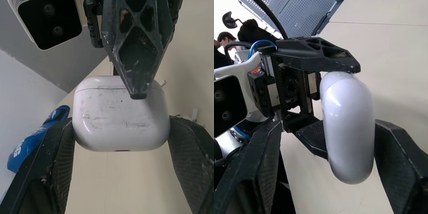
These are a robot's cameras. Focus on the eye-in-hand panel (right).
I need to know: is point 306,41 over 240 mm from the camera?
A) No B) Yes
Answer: A
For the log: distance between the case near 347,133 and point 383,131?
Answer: 21 mm.
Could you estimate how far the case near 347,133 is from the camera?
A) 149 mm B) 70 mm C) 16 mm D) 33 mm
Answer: B
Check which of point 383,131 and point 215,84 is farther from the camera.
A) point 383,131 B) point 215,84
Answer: B
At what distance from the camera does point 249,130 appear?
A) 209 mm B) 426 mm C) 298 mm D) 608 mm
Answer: C
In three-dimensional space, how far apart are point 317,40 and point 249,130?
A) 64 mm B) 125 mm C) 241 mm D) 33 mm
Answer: C
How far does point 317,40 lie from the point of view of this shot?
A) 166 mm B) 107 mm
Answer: B
